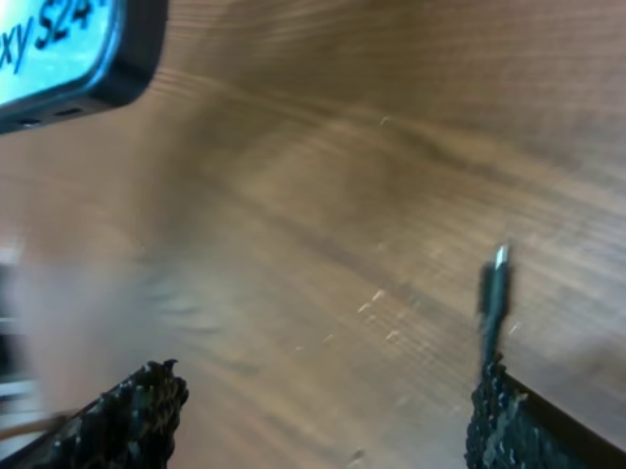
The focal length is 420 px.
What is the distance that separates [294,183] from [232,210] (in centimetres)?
5.8

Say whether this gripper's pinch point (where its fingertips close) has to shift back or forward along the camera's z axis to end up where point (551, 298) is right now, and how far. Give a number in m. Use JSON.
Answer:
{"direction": "forward", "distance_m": 0.056}

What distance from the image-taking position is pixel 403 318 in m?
0.191

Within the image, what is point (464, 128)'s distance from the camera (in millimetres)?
184

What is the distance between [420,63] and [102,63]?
0.585ft

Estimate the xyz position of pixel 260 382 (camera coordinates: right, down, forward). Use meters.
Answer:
(-0.030, 0.086, 0.247)

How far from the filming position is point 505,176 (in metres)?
0.168

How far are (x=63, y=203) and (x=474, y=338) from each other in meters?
0.524

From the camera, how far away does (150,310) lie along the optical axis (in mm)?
345

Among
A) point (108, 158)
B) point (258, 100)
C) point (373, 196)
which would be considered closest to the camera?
point (373, 196)

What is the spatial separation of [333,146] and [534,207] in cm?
11.3

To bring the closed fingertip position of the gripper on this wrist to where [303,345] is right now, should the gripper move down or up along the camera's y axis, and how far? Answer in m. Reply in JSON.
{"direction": "down", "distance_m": 0.026}

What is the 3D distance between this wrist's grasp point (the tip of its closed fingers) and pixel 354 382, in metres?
0.116

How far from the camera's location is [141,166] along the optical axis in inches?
15.58

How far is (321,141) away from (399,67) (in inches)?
2.31

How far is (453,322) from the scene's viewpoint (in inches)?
6.87

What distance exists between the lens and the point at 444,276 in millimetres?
180

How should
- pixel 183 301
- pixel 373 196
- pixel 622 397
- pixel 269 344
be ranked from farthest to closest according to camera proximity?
pixel 183 301 → pixel 269 344 → pixel 373 196 → pixel 622 397

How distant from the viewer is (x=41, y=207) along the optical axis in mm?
589

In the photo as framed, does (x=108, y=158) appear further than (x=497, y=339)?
Yes

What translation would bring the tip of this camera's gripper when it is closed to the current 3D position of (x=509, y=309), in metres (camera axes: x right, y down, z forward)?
(0.072, -0.005, 0.065)

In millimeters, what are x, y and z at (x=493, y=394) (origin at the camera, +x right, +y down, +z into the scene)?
(37, 33, 85)

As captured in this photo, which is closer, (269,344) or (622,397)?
(622,397)

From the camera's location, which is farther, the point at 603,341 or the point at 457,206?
the point at 457,206

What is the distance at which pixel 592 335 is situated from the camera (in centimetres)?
14.0

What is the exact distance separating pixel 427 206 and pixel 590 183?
65 mm

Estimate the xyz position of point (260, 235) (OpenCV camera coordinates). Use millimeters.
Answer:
(-32, 0, 267)
